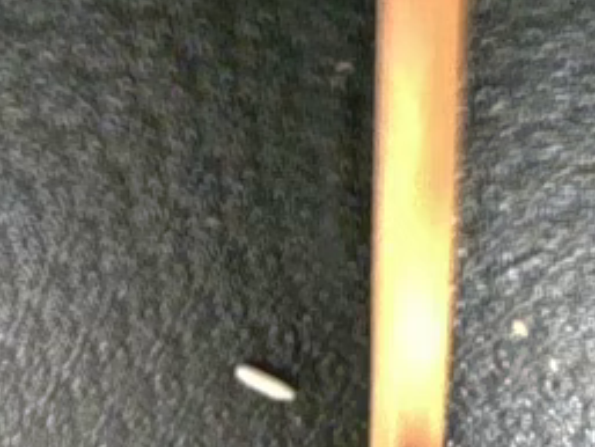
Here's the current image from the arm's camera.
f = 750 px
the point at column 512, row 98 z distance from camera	70 mm
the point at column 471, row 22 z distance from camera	68 mm
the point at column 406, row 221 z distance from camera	73 mm
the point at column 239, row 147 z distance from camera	75 mm
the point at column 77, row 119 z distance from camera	76 mm
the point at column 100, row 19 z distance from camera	72 mm
